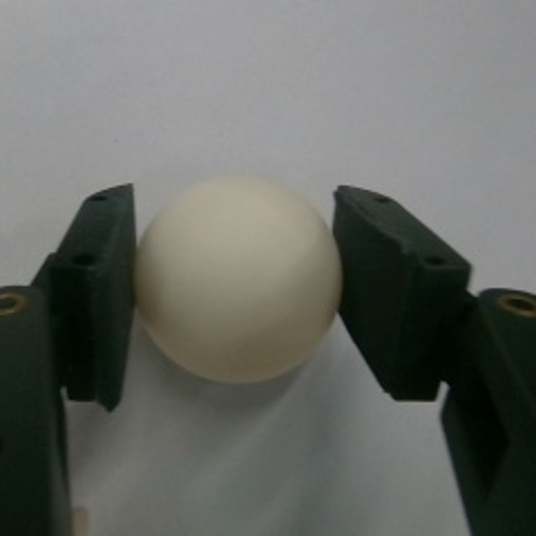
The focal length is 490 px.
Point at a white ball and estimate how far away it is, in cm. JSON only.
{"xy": [237, 269], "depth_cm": 8.4}
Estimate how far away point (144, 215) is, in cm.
11.9
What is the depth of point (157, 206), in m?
0.12
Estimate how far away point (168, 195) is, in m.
0.12
